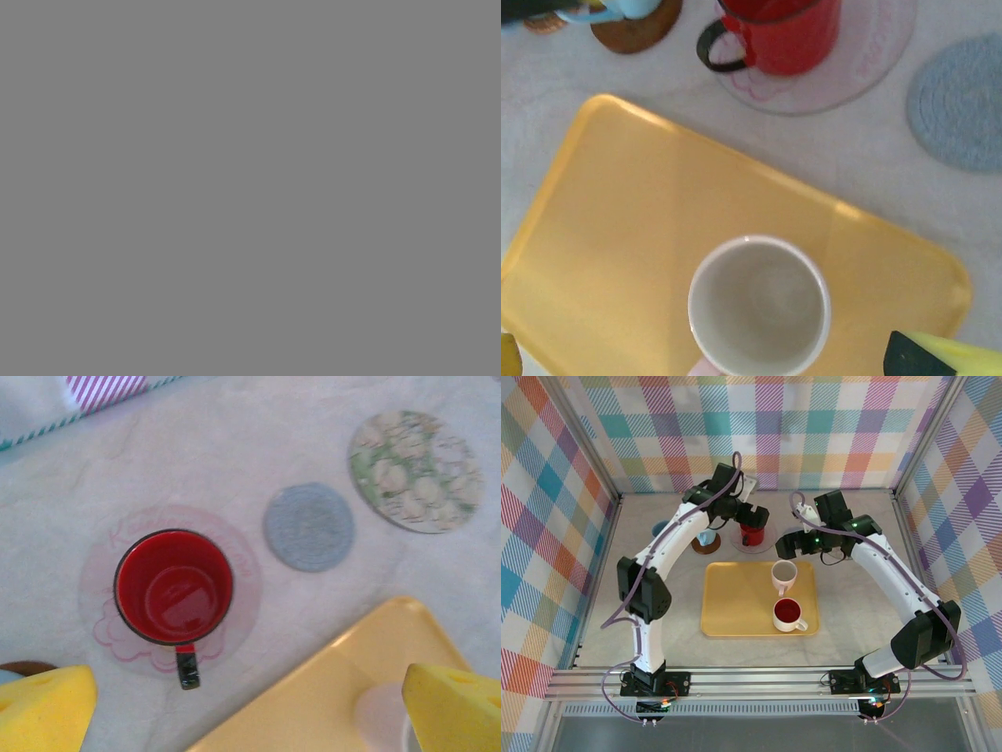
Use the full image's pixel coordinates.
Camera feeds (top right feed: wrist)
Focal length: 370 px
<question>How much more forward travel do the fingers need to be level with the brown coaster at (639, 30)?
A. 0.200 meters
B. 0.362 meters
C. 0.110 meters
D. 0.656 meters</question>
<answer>B</answer>
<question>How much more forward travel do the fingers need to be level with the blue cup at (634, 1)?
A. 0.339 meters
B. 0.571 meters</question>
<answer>A</answer>
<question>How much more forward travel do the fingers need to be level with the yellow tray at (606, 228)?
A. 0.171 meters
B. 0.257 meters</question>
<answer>B</answer>
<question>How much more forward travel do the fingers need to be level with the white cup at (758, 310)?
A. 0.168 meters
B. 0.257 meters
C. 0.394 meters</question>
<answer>A</answer>
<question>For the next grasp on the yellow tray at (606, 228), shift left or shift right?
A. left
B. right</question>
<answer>A</answer>
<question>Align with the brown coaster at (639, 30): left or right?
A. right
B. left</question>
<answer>B</answer>
